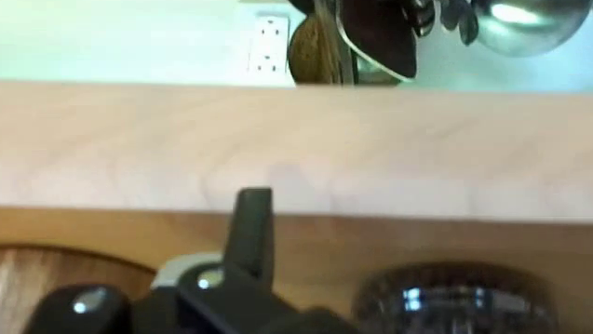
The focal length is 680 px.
If I drew a straight line from the surface at column 572, row 207 to the small dark bottle at column 455, row 311, how long would it be in cm?
around 4.8 centimeters

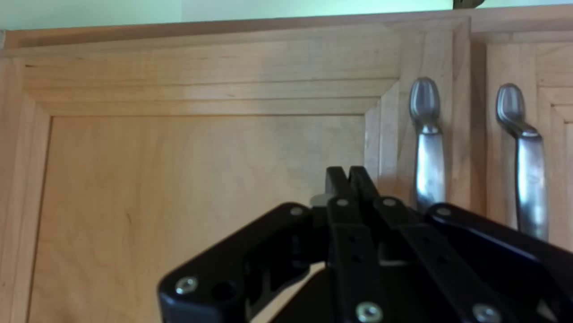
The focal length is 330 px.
If I drew a straight line from the surface at column 125, row 150 to the door panel at column 201, row 188, how long would it be in cm?
around 6.8 centimeters

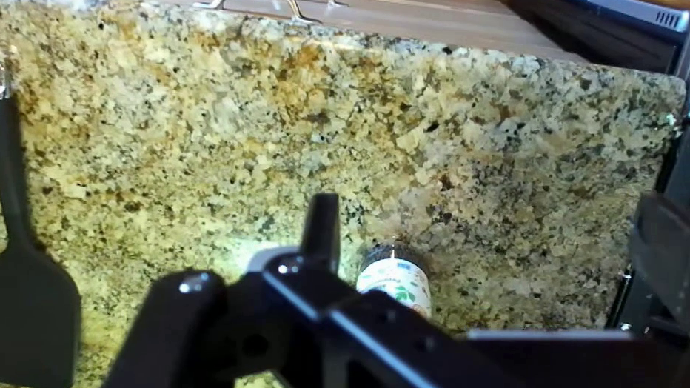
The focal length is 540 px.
If I drew a straight line from the black spatula at column 29, row 303 to the bottle at column 393, row 279, how long would it be in cm?
around 37.4 centimeters

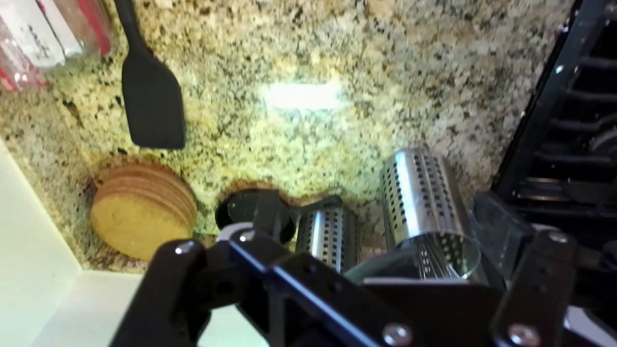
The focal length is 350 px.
If I drew a straight line from the surface at column 69, row 15 to the spatula at column 154, row 99, how long would it be in cm?
around 14.8 centimeters

